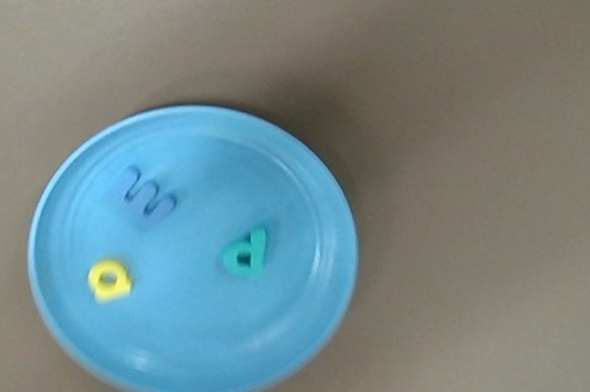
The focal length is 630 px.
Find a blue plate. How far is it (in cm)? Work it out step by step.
Pixel: (195, 241)
Endpoints: (29, 254), (357, 254)
Apparent size = 357 - 29 = 328 px
Actual size ≈ 19.7 cm
Depth = focal length · actual size / apparent size = 630 · 19.7 / 328 = 37.8 cm
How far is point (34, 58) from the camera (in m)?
0.35
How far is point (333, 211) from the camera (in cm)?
37.7
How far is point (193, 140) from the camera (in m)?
0.36
